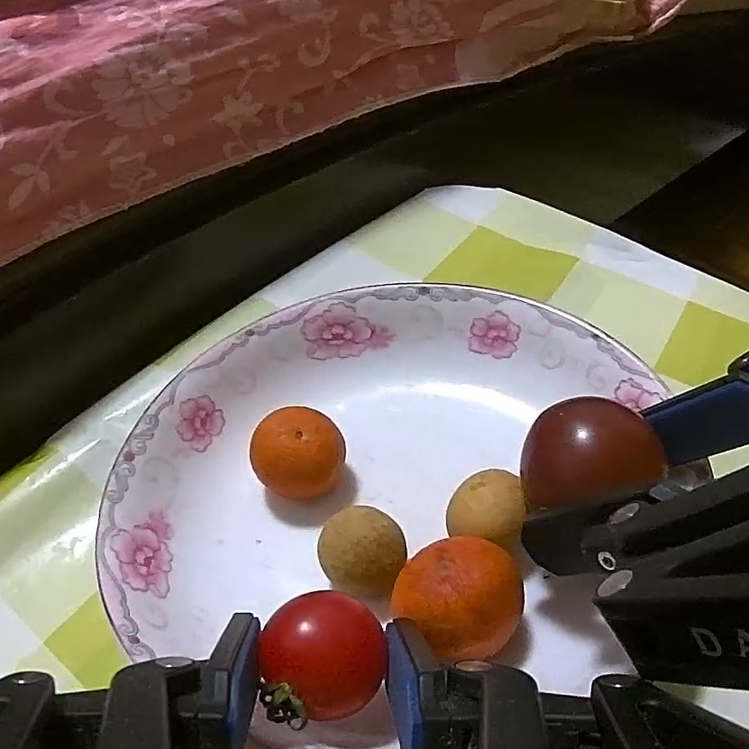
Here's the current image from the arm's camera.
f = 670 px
I'm wondering how far the shiny green-checked tablecloth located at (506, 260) is from the larger orange located at (458, 595). Reply in plain English.
Answer:
Looks like 20.2 cm.
How broad is the small orange located at (296, 450)? Reply in plain English.
Answer:
Around 3.2 cm across.
how wide the red cherry tomato is? Reply in plain English.
Answer:
Around 2.9 cm across.
For this photo, is the shiny green-checked tablecloth or the larger orange located at (458, 595) closer to the camera? Reply in plain English.
Answer:
The larger orange, by the look of it.
What is the true 3D distance from the plate located at (220, 365) to the red cherry tomato located at (321, 652)? Reply in plain English.
Answer:
Estimated: 13.5 cm.
